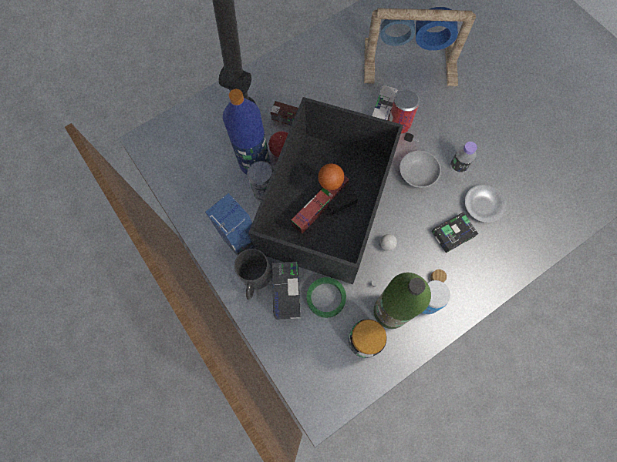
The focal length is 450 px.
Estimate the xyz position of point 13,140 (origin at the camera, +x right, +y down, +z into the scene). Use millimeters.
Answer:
(-1447, -445, 2221)

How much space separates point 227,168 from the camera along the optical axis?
1.26 m

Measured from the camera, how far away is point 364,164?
1.26 metres

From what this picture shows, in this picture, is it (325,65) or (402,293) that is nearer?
(402,293)

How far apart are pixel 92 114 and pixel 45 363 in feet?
3.93

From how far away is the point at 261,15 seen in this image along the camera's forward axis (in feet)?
8.01

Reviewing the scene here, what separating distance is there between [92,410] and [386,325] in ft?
4.51

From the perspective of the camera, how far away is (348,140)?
1241 mm

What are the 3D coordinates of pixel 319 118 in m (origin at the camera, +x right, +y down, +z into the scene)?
(0.029, -0.295, 1.189)

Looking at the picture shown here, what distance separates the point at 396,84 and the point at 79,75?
5.889 ft

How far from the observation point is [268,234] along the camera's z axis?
1.20 m

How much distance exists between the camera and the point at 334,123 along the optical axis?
1.19 metres

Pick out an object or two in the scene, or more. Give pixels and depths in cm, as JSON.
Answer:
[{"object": "box", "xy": [285, 290], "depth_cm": 107.6}, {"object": "jar", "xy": [367, 338], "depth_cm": 101.4}]

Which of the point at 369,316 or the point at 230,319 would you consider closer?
the point at 369,316

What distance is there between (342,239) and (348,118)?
1.023ft

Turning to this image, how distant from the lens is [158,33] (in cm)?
241.5

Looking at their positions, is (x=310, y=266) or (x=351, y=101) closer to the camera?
(x=310, y=266)

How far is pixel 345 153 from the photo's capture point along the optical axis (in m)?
1.27
